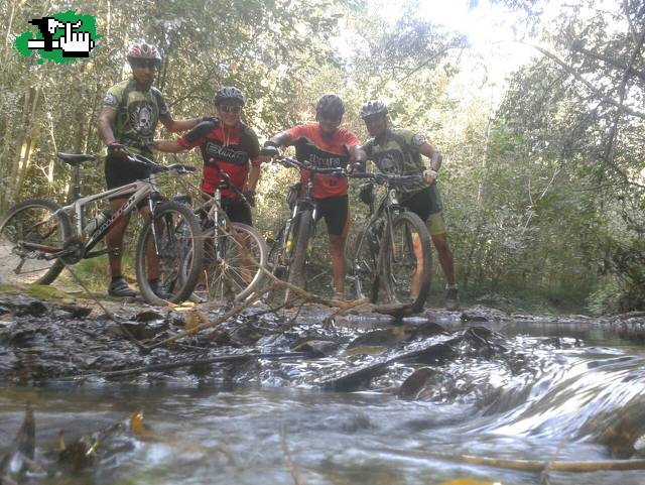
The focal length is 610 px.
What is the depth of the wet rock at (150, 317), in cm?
352.3
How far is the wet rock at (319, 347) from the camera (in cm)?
292.0
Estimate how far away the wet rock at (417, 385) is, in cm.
223.1
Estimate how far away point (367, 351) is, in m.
2.936
